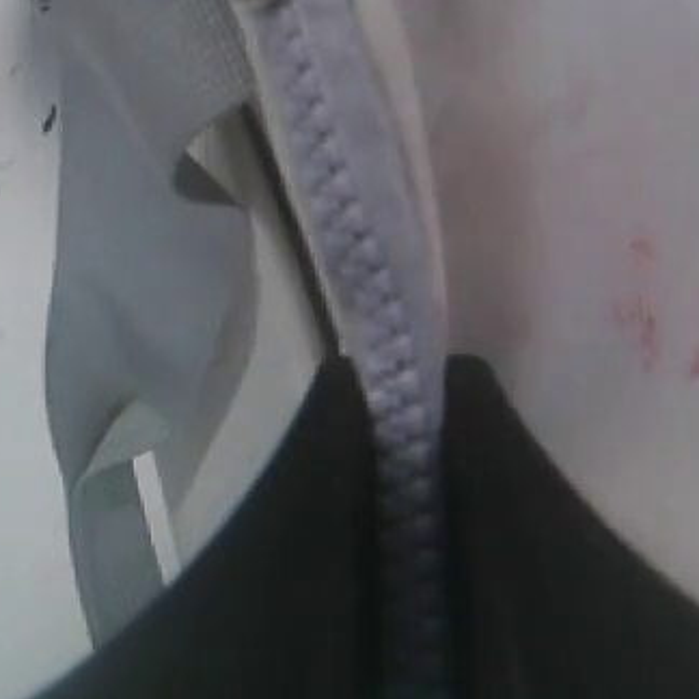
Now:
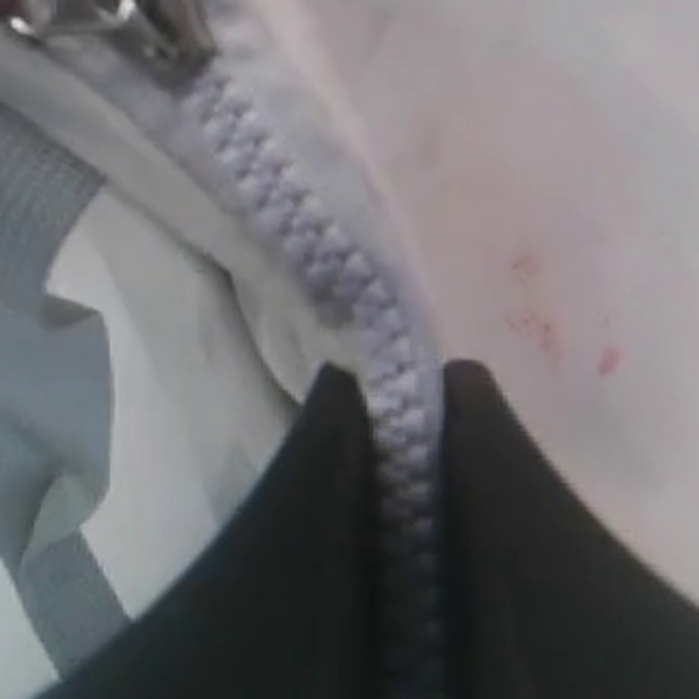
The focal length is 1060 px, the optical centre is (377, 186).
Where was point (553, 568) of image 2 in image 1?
on the gripper
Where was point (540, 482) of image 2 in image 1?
on the gripper
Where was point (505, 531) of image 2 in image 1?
on the gripper
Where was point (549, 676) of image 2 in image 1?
on the gripper
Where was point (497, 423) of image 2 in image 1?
on the gripper
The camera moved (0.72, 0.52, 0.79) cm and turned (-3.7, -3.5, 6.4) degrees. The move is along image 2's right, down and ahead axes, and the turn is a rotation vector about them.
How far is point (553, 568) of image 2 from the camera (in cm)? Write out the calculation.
In image 1: it moves with the camera, so can't triangulate
Depth by eye: about 7.7 cm
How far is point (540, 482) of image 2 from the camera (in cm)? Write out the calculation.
In image 1: it moves with the camera, so can't triangulate
Depth by eye: about 9.1 cm
